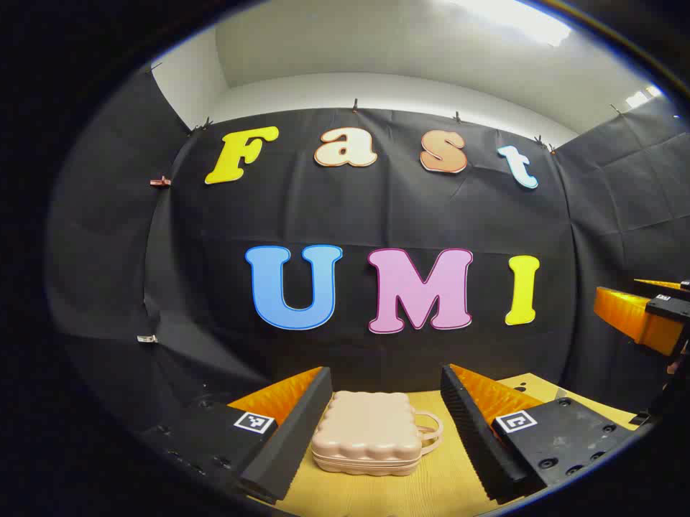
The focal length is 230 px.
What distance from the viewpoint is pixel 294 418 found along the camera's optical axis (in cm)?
8.2

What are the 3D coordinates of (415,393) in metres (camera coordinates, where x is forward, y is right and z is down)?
(0.698, 0.242, 0.583)

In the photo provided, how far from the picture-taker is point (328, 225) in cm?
71.5

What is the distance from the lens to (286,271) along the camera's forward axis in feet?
2.361

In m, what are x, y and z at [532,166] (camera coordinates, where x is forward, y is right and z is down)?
(0.651, 0.758, -0.458)

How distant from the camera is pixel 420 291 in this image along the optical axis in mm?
680

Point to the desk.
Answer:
(430,487)

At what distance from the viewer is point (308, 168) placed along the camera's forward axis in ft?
2.417

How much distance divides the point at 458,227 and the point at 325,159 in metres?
0.522

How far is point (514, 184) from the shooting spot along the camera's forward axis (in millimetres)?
656

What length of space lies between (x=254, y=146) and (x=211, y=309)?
72.5 cm

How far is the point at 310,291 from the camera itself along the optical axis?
708mm

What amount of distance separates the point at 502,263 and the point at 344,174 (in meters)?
0.644

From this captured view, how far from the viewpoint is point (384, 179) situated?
0.702m

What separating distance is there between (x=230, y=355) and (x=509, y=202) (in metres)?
1.252

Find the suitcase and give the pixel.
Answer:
(366,433)
